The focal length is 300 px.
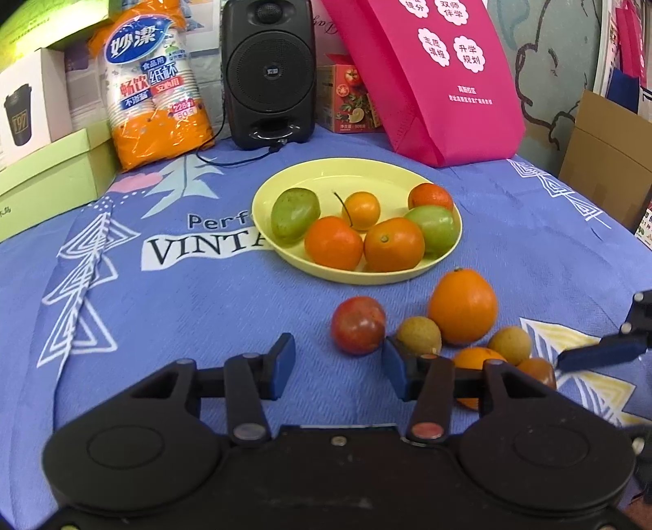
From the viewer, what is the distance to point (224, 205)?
27.7cm

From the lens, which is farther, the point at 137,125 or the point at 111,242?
the point at 137,125

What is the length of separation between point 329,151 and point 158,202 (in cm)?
22.2

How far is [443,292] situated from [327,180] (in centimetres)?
20.1

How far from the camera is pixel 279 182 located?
289 mm

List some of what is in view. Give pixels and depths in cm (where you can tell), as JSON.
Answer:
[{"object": "cardboard box", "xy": [607, 163]}, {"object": "yellow plate", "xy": [377, 277], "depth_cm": 19.6}, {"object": "red apple", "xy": [357, 325], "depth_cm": 15.2}, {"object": "pink bag", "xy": [440, 78], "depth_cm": 35.1}, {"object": "black speaker", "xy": [269, 73], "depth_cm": 32.9}]

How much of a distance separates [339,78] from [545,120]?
0.87 metres

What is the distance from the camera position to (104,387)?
126mm

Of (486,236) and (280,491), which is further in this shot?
(486,236)

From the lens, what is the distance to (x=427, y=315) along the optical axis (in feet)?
0.57

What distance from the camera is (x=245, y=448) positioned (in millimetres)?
54

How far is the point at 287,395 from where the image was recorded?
0.467 ft

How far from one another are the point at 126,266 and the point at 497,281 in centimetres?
29.1

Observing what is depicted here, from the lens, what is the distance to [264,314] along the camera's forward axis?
182 mm

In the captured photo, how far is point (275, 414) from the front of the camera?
133 millimetres

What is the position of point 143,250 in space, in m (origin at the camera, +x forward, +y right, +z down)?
(0.213, -0.159, -0.016)

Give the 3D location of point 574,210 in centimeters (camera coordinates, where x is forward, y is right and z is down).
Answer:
(32.8, 33.8, -8.4)

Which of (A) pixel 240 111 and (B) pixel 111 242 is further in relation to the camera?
(A) pixel 240 111
